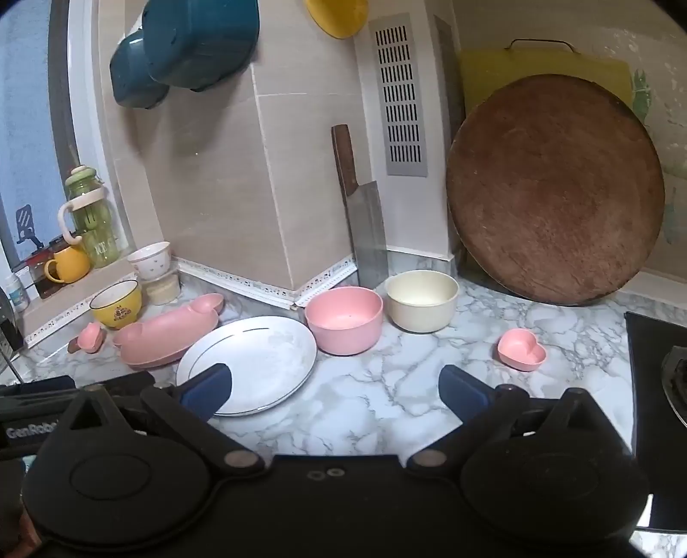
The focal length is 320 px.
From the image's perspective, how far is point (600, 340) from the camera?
36.8 cm

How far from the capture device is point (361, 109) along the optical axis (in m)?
0.505

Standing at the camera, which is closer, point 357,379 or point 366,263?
point 357,379

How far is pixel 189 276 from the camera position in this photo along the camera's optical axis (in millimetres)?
671

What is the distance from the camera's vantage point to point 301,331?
456 mm

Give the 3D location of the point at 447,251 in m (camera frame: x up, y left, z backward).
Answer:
(0.074, -0.199, -0.553)

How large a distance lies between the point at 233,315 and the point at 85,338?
13.98 inches

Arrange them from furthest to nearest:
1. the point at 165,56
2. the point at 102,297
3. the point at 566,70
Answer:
1. the point at 102,297
2. the point at 566,70
3. the point at 165,56

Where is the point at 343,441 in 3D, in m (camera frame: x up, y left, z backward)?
(-0.160, -0.007, -0.319)

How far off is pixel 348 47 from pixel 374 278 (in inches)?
17.24

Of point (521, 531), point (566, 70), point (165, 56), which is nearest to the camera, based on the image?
point (521, 531)

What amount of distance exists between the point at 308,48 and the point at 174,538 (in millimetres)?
530

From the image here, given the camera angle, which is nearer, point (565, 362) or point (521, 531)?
point (521, 531)

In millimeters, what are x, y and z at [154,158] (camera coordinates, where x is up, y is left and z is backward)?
(299, 408, -587)

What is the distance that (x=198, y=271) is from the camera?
65.2cm

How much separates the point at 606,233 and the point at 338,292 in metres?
0.446

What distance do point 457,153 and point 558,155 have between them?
16.1 centimetres

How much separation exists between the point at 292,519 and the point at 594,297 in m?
0.582

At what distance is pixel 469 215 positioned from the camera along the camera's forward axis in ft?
1.571

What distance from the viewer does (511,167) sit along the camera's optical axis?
40.1 centimetres

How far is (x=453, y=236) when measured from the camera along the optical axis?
55.1cm

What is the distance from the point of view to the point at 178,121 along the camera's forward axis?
464mm

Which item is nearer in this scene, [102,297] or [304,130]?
[304,130]
